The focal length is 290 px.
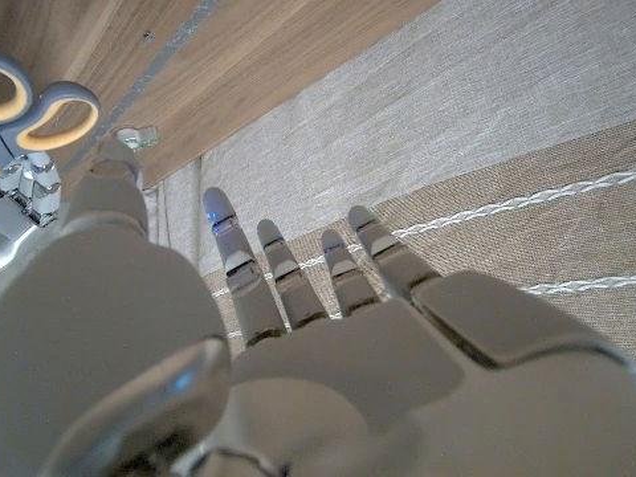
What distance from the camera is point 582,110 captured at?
397 mm

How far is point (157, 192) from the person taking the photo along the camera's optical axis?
833 mm

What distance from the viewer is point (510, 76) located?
0.423m

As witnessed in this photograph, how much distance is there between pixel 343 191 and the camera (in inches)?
21.68

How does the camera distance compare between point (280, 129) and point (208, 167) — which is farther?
point (208, 167)

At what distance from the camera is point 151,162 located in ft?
2.154

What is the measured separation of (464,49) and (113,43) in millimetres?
451

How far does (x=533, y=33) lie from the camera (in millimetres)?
410

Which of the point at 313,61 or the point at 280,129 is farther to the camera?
the point at 280,129

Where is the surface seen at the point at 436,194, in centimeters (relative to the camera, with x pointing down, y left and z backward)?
(-6.1, -17.3, -47.4)

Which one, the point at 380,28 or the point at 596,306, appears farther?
the point at 380,28

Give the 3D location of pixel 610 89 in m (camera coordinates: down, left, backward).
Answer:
(-0.152, -0.320, -0.385)

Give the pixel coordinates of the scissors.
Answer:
[19, 109]

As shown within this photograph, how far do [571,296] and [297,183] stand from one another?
43.3 cm

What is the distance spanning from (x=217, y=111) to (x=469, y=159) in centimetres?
42.3

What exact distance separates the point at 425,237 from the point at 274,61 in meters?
0.341

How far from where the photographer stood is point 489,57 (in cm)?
43.2

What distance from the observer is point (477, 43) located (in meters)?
0.437
